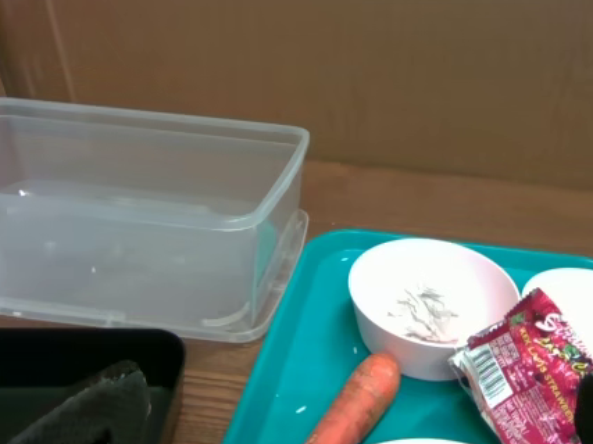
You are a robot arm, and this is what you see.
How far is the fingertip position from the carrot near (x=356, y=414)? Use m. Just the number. 0.170
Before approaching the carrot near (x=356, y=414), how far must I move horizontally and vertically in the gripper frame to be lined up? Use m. left 0.004 and down 0.131
